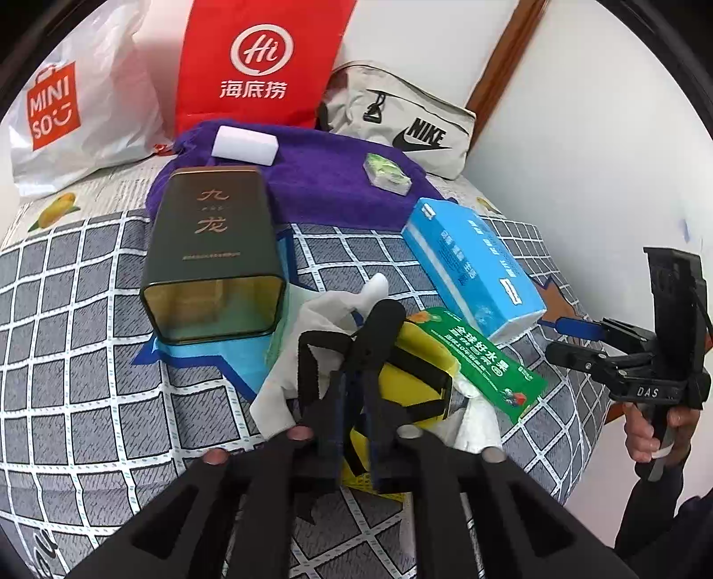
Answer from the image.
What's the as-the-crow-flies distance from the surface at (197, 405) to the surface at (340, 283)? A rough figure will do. 14 centimetres
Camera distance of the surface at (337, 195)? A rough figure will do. 24 centimetres
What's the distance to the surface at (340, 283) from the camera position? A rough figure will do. 22 centimetres
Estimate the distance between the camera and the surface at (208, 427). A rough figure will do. 13 centimetres
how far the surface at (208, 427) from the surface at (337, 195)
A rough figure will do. 22 centimetres
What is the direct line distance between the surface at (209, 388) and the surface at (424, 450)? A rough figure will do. 13 centimetres
